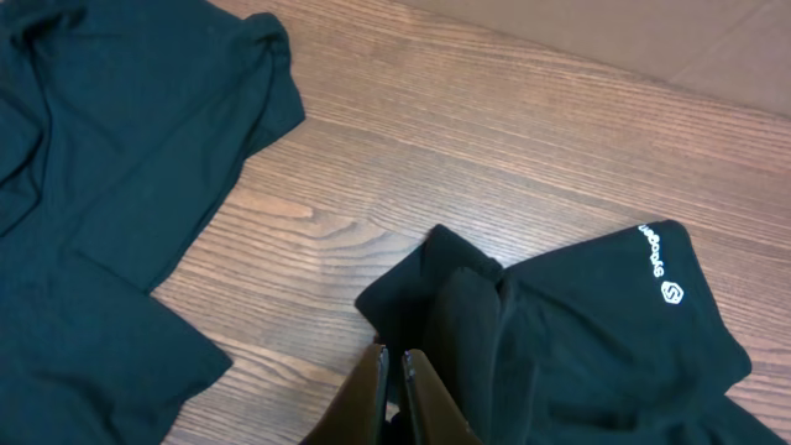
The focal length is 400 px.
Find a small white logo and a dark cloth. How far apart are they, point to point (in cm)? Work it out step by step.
Small white logo: pixel (671, 289), depth ≈ 35.2 cm
Dark cloth: pixel (581, 347), depth ≈ 33.5 cm
Gap across the image ≈ 9.9 cm
Depth gap = 35.2 − 33.5 = 1.7 cm
Straight-line distance = √(gap across the image² + depth gap²) = √(9.9² + 1.7²) = 10.0 cm
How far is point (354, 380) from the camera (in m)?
0.074
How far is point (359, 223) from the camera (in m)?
0.355
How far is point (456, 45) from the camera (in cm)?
42.6
